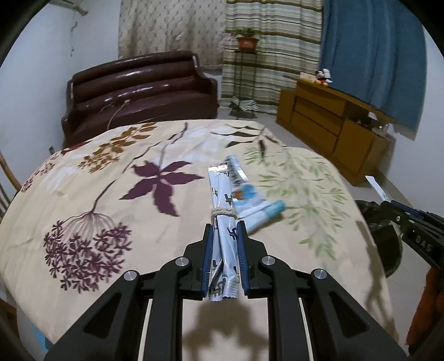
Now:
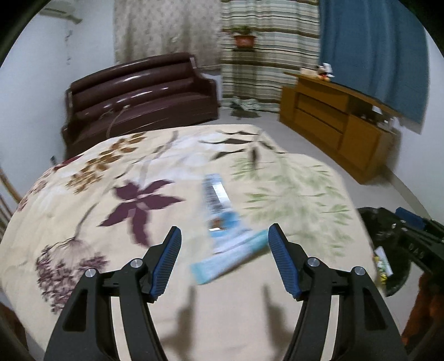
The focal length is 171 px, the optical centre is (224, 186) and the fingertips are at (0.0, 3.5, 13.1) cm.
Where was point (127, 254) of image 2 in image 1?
[152, 222]
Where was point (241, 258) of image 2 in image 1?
[261, 221]
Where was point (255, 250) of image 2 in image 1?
[273, 215]
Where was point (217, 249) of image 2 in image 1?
[240, 215]
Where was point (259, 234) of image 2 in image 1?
[275, 203]
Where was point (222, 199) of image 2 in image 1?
[242, 175]
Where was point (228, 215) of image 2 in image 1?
[248, 187]
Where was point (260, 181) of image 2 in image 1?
[269, 166]
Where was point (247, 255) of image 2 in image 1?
[266, 220]
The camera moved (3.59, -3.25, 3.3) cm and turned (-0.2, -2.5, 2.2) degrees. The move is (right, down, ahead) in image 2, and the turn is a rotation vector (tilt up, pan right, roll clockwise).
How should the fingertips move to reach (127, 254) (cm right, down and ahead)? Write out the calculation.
Same point in image 1: (152, 222)
Lens distortion: too large to triangulate
Estimated depth ≈ 16.6 cm
Right of the camera ≈ -11.4 cm
Down from the camera ≈ 8.0 cm
Offset = (right, down, depth) - fingertips = (-11.4, 8.0, 16.6) - (0.0, 3.5, 13.1) = (-11.4, 4.5, 3.5) cm
Between the fingers? no
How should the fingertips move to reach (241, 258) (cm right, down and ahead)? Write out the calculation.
Same point in image 1: (261, 221)
Lens distortion: too large to triangulate
Estimated depth ≈ 16.0 cm
Right of the camera ≈ 1.7 cm
Down from the camera ≈ 7.2 cm
Offset = (right, down, depth) - fingertips = (1.7, 7.2, 16.0) - (0.0, 3.5, 13.1) = (1.7, 3.7, 2.9) cm
Between the fingers? no
